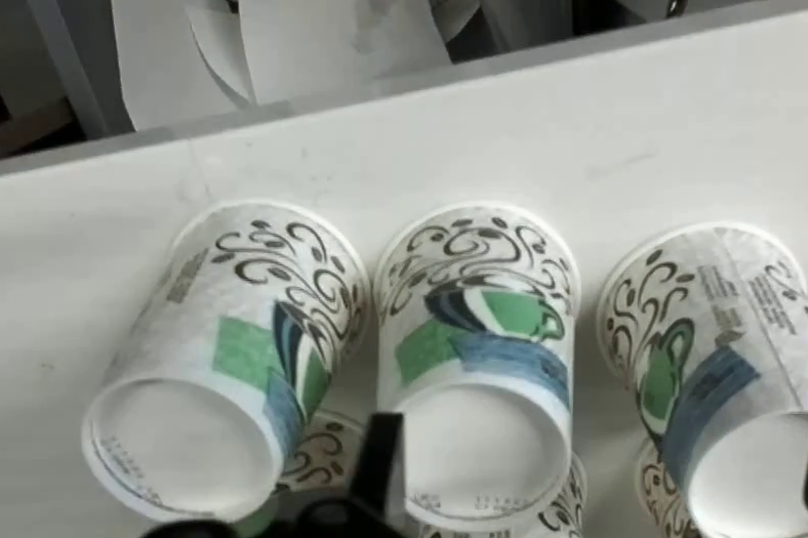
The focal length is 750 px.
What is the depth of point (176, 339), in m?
0.23
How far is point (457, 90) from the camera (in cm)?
27.9
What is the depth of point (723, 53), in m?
0.27
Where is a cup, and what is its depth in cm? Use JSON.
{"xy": [479, 288], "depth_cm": 25.2}
